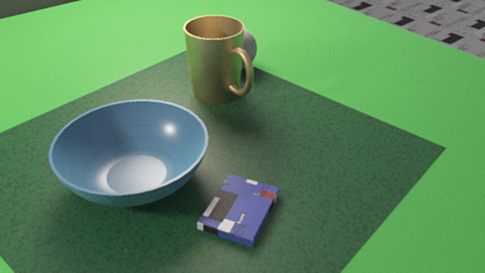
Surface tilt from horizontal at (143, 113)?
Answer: about 64 deg
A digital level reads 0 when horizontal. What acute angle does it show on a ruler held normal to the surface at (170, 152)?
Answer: about 57 deg
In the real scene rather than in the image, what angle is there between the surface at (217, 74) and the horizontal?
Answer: about 86 deg
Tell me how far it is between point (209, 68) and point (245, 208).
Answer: about 21.9 cm
